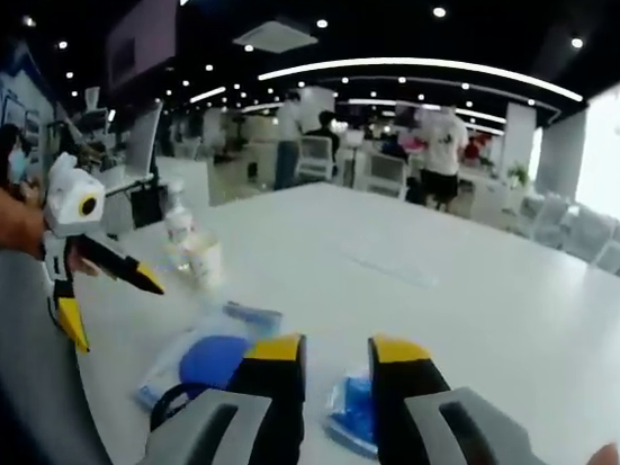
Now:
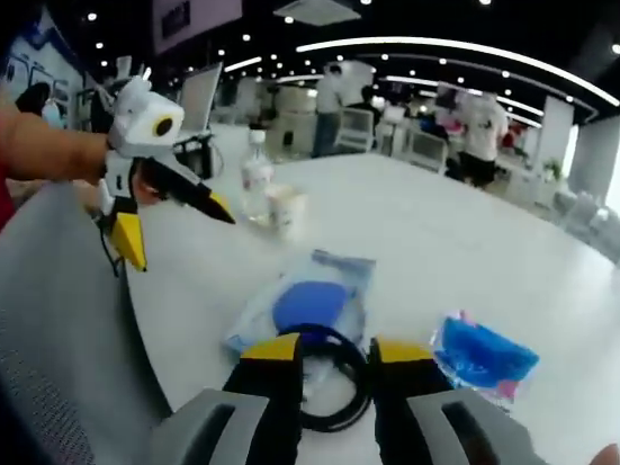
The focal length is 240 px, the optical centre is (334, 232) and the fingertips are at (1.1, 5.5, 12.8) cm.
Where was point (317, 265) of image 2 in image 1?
[227, 318]
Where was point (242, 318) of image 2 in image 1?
[151, 372]
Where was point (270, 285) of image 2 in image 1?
[179, 339]
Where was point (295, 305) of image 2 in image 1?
[199, 360]
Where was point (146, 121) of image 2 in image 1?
[73, 201]
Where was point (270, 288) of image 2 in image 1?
[178, 343]
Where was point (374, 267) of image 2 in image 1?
[280, 319]
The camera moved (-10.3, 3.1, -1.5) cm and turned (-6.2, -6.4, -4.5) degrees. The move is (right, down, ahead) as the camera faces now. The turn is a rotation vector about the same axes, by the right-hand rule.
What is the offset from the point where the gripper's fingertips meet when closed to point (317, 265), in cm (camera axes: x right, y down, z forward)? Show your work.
Same point in image 1: (227, 318)
Lens distortion: too large to triangulate
Estimated depth ≈ 35.4 cm
Right of the camera = (x - centre x) · depth / focal length = (317 - 334) · 35.4 / 240 = -2.5 cm
Down from the camera = (y - centre y) · depth / focal length = (265 - 232) · 35.4 / 240 = 4.9 cm
From the fingertips = (right, down, depth) - fingertips = (-2.5, 4.9, 35.4) - (1.1, 5.5, 12.8) = (-3.6, -0.6, 22.6) cm
Between the fingers? no
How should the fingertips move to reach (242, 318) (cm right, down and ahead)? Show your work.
Same point in image 1: (151, 372)
Lens distortion: too large to triangulate
Estimated depth ≈ 23.6 cm
Right of the camera ≈ -10.0 cm
Down from the camera ≈ 9.3 cm
From the fingertips = (right, down, depth) - fingertips = (-10.0, 9.3, 23.6) - (1.1, 5.5, 12.8) = (-11.1, 3.8, 10.8) cm
Between the fingers? no
